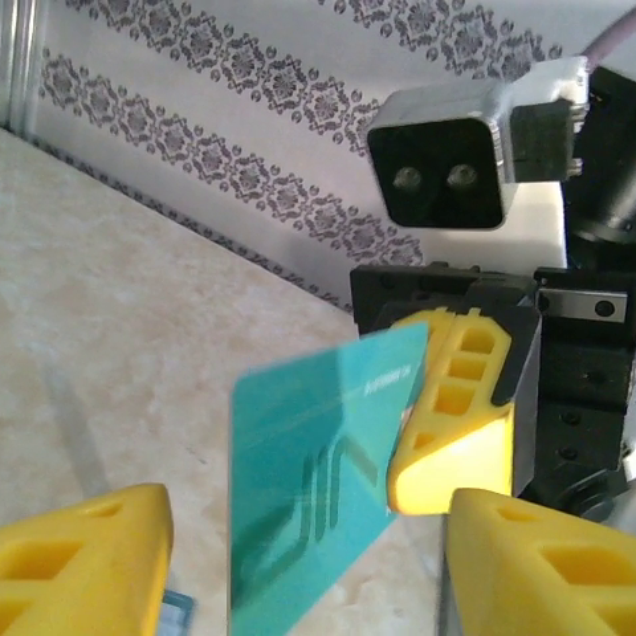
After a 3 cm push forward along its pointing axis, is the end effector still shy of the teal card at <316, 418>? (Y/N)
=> N
